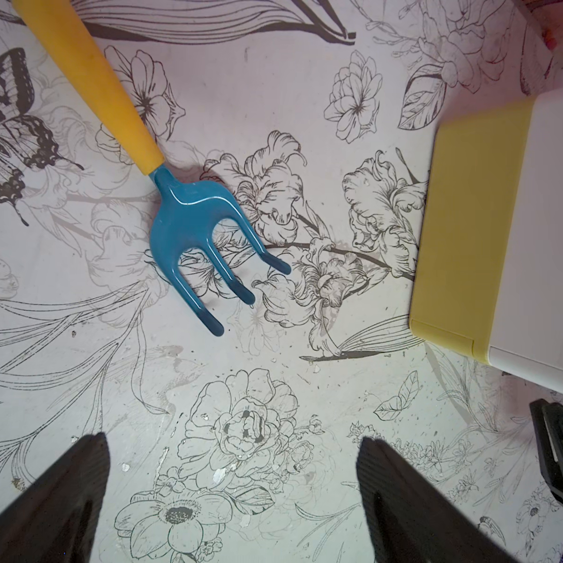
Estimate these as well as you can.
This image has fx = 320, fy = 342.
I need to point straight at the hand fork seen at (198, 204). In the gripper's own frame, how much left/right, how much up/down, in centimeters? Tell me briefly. Move 2.6 cm to the left and 3.1 cm up.
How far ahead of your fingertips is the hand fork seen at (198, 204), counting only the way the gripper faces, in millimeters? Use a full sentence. Counting only the direction the gripper points, the hand fork seen at (198, 204) is ahead of the jaw tips by 152 mm.
